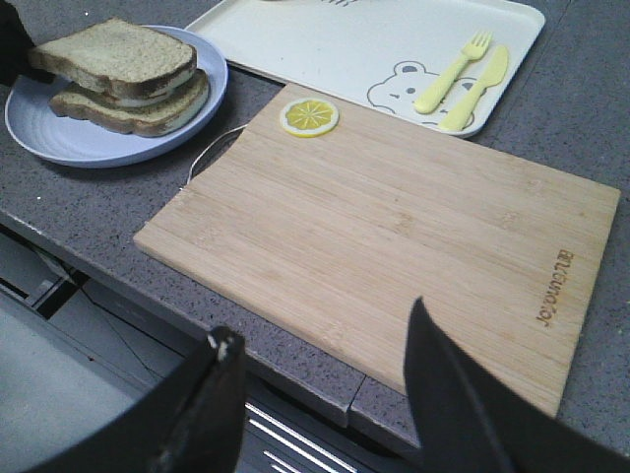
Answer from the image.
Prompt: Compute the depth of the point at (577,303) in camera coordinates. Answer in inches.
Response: ~13.4 in

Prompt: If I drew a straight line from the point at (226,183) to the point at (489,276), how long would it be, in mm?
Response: ~230 mm

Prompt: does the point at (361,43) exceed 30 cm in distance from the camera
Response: yes

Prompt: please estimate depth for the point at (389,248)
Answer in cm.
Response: ~37.7 cm

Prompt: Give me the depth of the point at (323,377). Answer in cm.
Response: ~33.2 cm

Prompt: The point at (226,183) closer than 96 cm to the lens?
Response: yes

